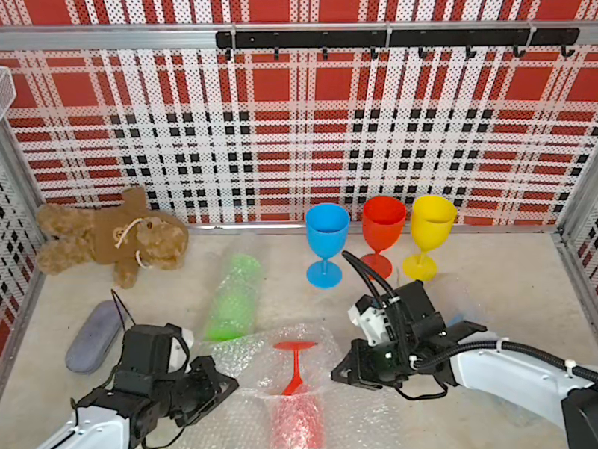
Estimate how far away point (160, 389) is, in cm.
73.5
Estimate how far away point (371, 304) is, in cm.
87.1
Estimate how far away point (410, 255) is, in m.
1.182
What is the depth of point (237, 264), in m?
1.072
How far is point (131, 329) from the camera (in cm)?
71.1
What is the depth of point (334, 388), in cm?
88.8
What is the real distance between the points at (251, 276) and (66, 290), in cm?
39.0
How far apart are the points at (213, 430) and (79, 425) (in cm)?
33.4
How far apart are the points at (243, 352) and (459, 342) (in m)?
0.365
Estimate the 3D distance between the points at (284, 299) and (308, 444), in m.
0.368
